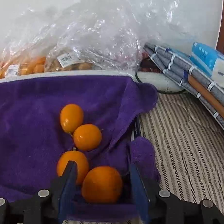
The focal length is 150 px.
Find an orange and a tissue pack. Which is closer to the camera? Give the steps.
Orange: at (102, 185), depth ≈ 11.9 cm
Tissue pack: at (218, 68), depth ≈ 21.1 cm
Comparison: 11.9 < 21.1
Closer to the camera: orange
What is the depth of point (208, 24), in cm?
30.4
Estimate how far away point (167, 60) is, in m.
0.241
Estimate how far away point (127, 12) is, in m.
0.202
